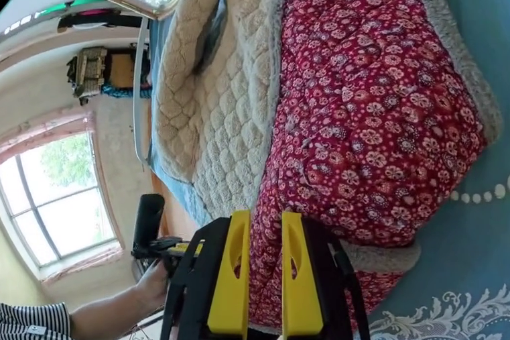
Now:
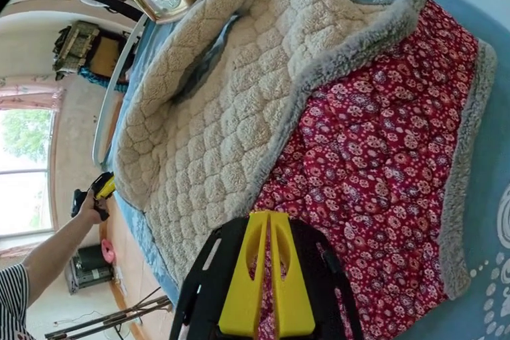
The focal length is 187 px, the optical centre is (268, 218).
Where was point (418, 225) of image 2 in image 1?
[419, 58]
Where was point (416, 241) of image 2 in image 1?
[427, 77]
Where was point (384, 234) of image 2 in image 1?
[386, 80]
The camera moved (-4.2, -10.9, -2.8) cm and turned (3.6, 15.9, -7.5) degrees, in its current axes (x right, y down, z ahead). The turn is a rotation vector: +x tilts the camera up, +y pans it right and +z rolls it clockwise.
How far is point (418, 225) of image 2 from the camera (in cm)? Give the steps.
Match in image 1: (419, 58)
Lens distortion: too large to triangulate
Depth ≈ 14.7 cm
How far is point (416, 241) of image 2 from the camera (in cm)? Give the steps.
Match in image 1: (427, 77)
Lens distortion: too large to triangulate
Depth ≈ 15.1 cm
